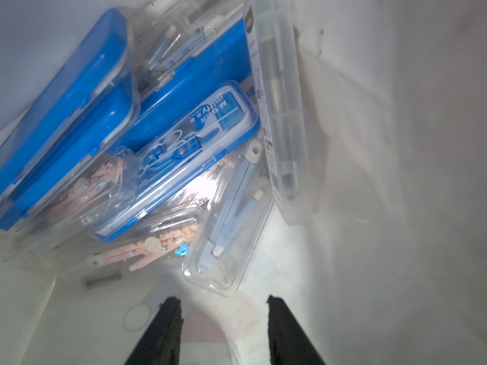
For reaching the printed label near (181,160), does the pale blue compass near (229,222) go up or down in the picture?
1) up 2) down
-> 1
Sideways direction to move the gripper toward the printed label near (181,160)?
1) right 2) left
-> 2
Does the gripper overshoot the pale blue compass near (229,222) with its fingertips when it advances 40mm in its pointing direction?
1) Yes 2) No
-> 2
